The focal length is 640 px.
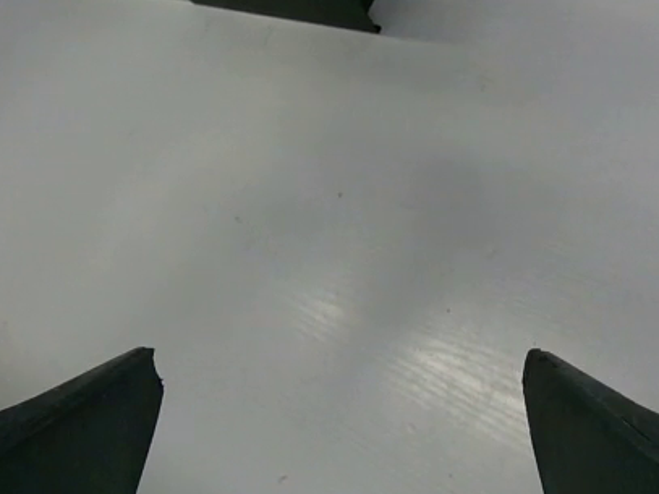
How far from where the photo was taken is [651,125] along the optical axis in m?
0.34

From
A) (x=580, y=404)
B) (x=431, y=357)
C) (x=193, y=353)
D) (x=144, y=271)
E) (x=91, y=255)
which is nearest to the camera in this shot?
(x=580, y=404)

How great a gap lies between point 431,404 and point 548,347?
69mm

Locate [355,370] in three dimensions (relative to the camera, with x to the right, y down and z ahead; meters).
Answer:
(0.015, 0.072, 0.367)

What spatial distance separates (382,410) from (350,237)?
0.11 metres

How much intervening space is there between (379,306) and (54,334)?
0.856 ft

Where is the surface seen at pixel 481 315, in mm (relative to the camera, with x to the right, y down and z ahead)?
(84, 38, 346)

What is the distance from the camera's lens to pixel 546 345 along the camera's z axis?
12.81 inches

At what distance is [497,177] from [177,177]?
0.791 feet

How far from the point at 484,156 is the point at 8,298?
0.39 metres

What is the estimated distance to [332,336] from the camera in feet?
1.25

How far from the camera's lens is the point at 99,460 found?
11.7 centimetres

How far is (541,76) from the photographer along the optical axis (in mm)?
385

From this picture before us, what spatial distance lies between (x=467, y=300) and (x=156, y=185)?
0.26 m

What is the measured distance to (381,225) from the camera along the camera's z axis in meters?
0.40

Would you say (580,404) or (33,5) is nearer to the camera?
(580,404)

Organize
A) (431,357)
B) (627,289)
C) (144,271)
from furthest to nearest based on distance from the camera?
(144,271) > (431,357) > (627,289)

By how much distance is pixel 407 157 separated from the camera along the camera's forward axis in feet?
1.33

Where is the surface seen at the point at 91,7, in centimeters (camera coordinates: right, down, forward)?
(-22.1, -22.2, 61.4)

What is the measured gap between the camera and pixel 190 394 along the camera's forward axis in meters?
0.41

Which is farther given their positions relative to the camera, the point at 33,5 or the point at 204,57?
the point at 33,5

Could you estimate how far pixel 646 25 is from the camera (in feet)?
1.21

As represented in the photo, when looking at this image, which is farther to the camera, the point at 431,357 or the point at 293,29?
the point at 293,29
